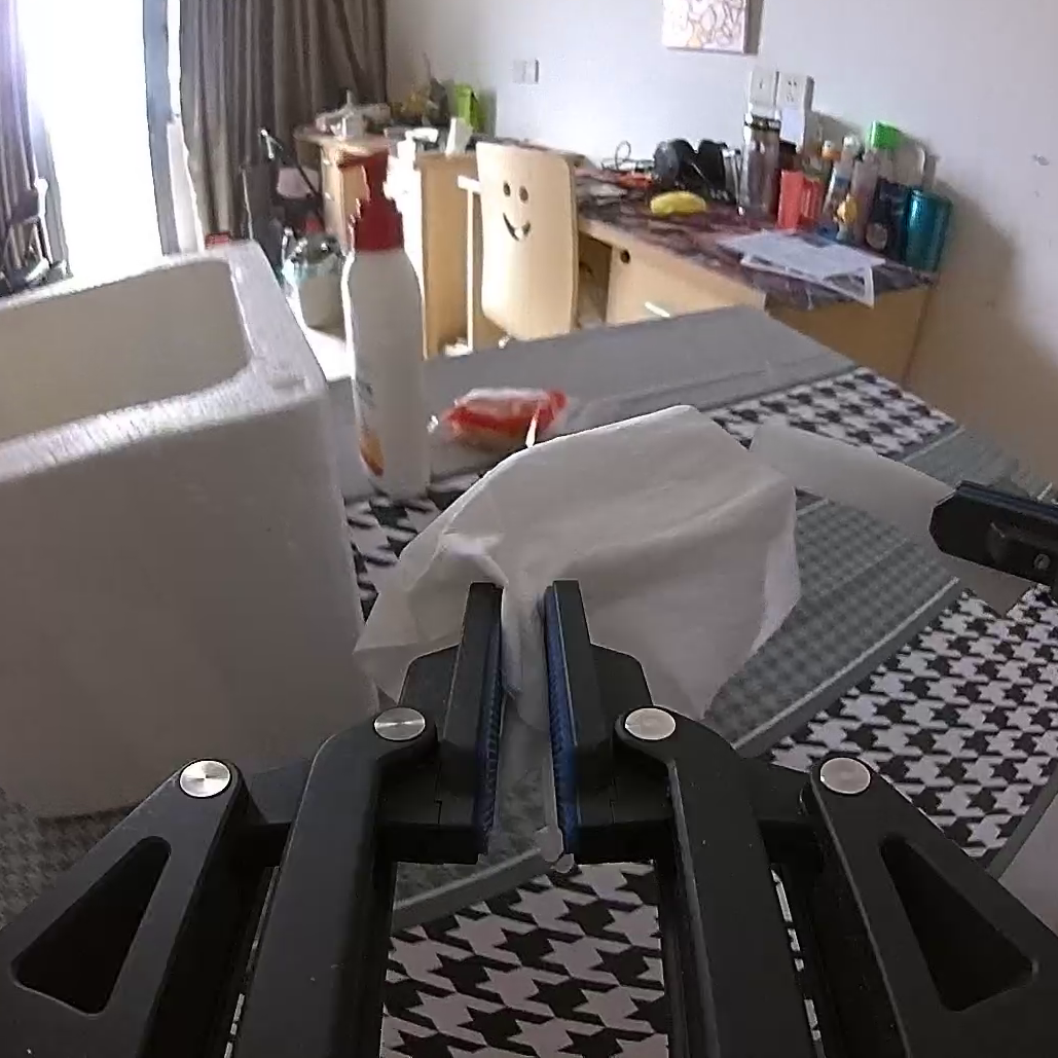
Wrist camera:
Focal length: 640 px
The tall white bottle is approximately 4 cm in width.
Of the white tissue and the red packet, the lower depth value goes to the white tissue.
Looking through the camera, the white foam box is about 13 cm away.
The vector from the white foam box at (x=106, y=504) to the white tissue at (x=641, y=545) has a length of 13 cm.
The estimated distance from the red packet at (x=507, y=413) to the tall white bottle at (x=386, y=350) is 12 cm.
